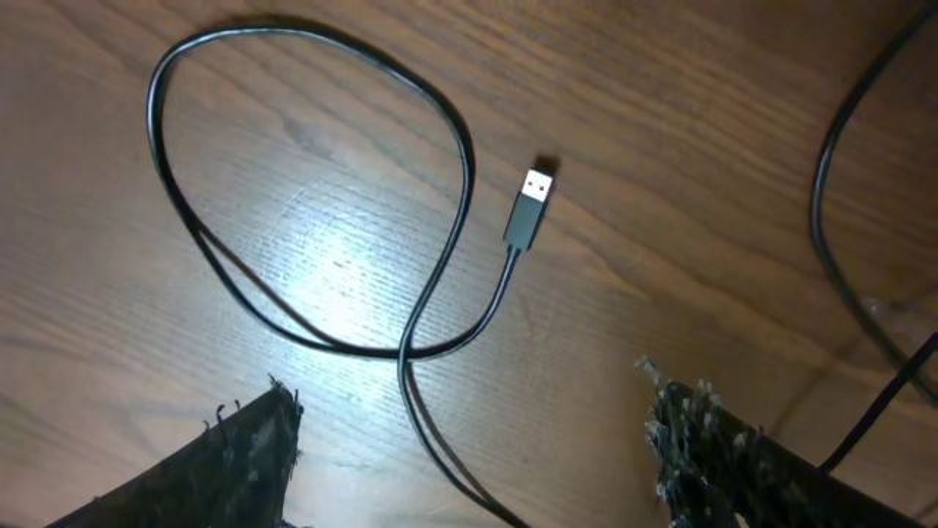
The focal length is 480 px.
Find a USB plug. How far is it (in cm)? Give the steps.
Pixel: (529, 207)
Edge pixels: (515, 248), (541, 171)
Size in pixels = √((541 − 515)² + (248 − 171)²) = 81 px
Real size ≈ 4.0 cm
Distance from the camera = focal length × real size / size in pixels = 480 × 4.0 / 81 = 23.7 cm
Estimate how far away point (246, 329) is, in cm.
27.9
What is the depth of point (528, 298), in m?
0.26
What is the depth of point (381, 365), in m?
0.28
